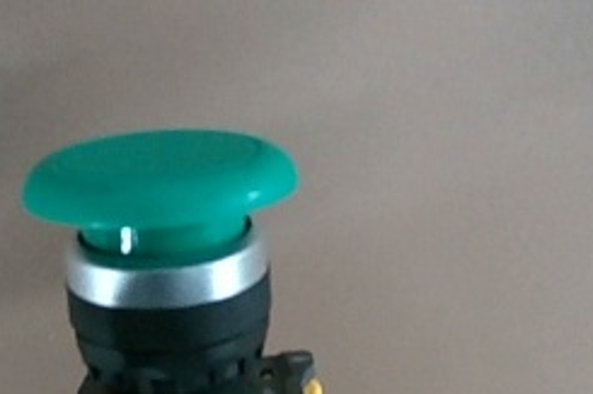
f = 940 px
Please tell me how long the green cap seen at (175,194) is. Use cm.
close to 3.7 cm
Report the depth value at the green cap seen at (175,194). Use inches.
About 5.0 in from the camera.
